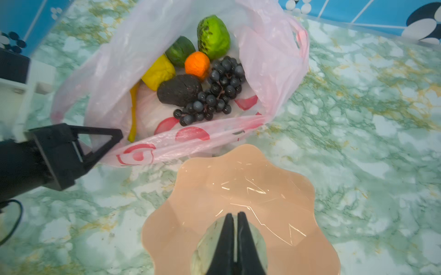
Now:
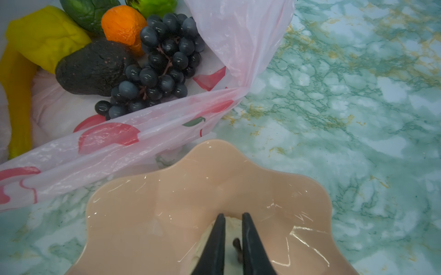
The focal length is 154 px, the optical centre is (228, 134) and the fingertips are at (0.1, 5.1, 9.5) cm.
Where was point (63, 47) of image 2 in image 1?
[162, 75]
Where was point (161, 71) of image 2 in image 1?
[217, 96]
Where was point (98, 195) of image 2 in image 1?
[184, 164]
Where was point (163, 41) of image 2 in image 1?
[221, 77]
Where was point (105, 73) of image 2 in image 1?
[185, 94]
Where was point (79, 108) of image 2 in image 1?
[162, 112]
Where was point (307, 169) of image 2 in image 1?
[307, 174]
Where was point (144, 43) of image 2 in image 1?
[210, 78]
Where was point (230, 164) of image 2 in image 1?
[254, 160]
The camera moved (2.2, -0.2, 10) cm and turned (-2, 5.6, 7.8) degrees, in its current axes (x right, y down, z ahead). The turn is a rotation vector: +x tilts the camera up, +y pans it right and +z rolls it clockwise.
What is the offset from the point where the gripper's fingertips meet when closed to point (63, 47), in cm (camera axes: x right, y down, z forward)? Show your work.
Match in image 1: (162, 75)
Lens distortion: small
Without the rotation = (162, 75) rotated by (2, -5.6, -7.8) degrees = (134, 77)
Disparity in x = 134 − 63 = 71 px
Pixels from centre = 134 − 228 = -94 px
Depth = (focal length × move right − pixels from centre × move ahead) ÷ disparity = (154 × 2.2 − (-94) × 10) ÷ 71 = (338.8 − (-940)) ÷ 71 = 1278.8 ÷ 71 = 18.0 cm
Right of the camera ≈ -19.4 cm
Down from the camera ≈ -9.6 cm
Offset = (right, down, depth) − fingertips = (-19.4, -9.6, 18.0) − (0.1, 5.1, 9.5) = (-19.5, -14.7, 8.5) cm
Between the fingers? no
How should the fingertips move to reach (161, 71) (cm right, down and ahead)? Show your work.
Match in image 1: (217, 96)
Lens distortion: small
Without the rotation = (217, 96) rotated by (2, -5.6, -7.8) degrees = (196, 93)
Disparity in x = 196 − 161 = 35 px
Pixels from centre = 196 − 228 = -32 px
Depth = (focal length × move right − pixels from centre × move ahead) ÷ disparity = (154 × 2.2 − (-32) × 10) ÷ 35 = (338.8 − (-320)) ÷ 35 = 658.8 ÷ 35 = 18.8 cm
Right of the camera ≈ -8.2 cm
Down from the camera ≈ -7.2 cm
Offset = (right, down, depth) − fingertips = (-8.2, -7.2, 18.8) − (0.1, 5.1, 9.5) = (-8.3, -12.3, 9.3) cm
Between the fingers? no
